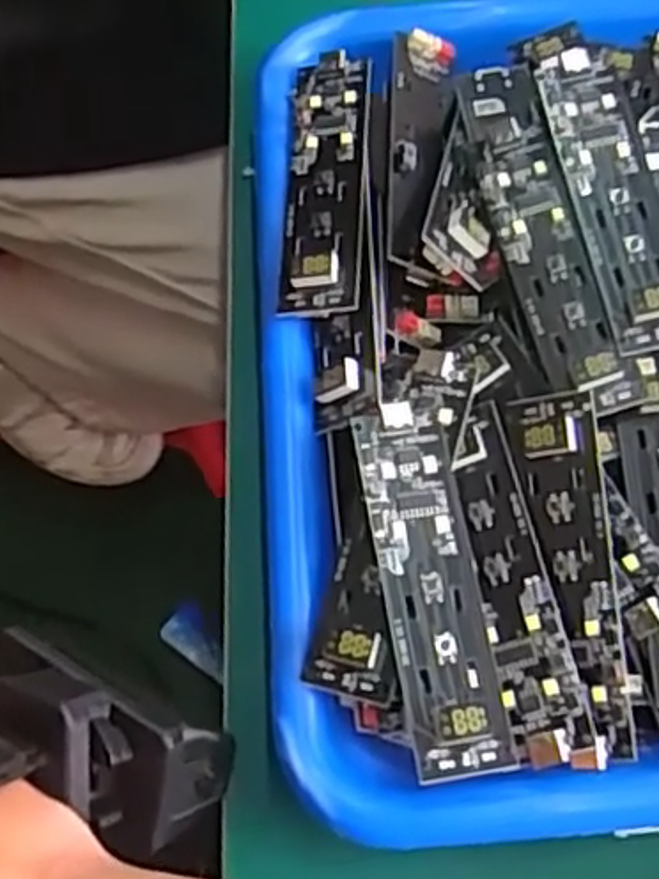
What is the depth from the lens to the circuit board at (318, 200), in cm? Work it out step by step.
Edges: (335, 51), (318, 317)
Physical size parallel to the image plane ≈ 7.9 cm
Size in pixels = √((335 - 318)² + (317 - 51)²) = 267 px
Focal length ≈ 1040 px
Depth = focal length × physical size / size in pixels = 1040 × 7.9 / 267 = 30.8 cm
